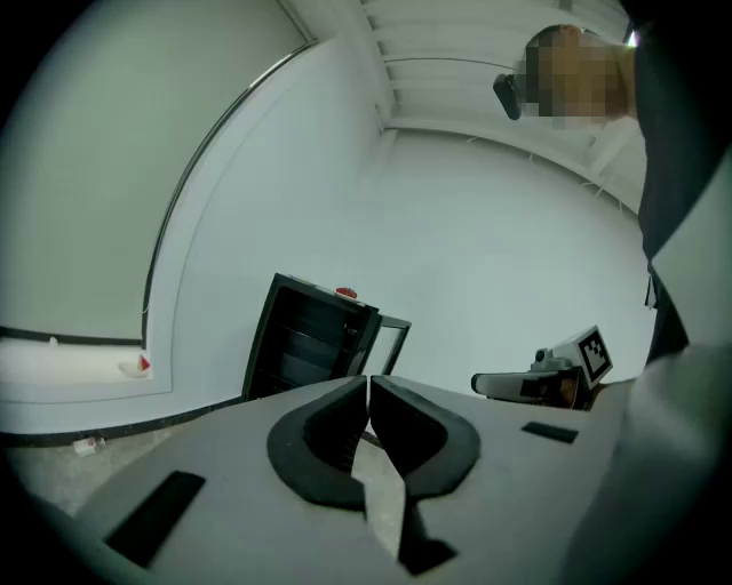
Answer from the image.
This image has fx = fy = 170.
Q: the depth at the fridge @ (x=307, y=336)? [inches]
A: From the lens, the fridge @ (x=307, y=336) is about 31.8 inches away.
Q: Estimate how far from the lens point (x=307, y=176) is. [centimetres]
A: The estimated depth of point (x=307, y=176) from the camera is 92.0 centimetres.
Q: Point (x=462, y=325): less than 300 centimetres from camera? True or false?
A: True.
